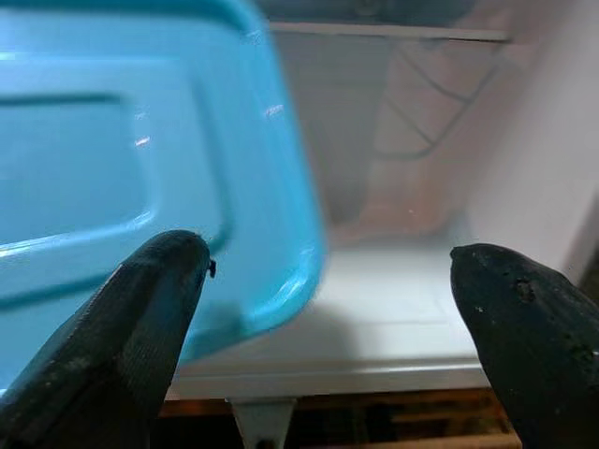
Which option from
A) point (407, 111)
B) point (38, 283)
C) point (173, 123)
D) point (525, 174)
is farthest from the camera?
point (407, 111)

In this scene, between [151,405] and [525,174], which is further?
[525,174]

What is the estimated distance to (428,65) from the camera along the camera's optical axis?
0.322 metres

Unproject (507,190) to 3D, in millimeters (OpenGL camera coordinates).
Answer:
(139, 19, -254)

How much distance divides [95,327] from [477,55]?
0.308 m

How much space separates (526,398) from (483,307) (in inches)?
0.76

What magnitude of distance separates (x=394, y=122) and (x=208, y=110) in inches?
9.74

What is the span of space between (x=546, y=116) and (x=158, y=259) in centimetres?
23.3

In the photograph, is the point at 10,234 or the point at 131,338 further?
the point at 10,234

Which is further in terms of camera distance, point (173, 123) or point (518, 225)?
point (518, 225)

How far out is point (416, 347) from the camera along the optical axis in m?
0.255

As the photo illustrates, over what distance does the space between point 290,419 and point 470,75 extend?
0.934 feet

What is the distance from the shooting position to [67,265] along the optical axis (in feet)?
0.388

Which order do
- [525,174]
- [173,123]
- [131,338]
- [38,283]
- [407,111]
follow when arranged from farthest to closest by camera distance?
[407,111]
[525,174]
[173,123]
[38,283]
[131,338]

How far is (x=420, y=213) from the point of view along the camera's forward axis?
368mm

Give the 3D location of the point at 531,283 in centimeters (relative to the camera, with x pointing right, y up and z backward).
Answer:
(4.4, -1.3, -7.2)

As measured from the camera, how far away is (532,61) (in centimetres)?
23.0

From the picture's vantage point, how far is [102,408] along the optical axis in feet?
0.184

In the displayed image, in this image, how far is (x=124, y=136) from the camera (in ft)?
0.458

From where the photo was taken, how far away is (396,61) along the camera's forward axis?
12.93 inches

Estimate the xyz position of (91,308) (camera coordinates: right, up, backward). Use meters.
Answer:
(-0.036, -0.016, -0.065)

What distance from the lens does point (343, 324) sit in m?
0.270

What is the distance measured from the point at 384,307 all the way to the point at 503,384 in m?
0.210
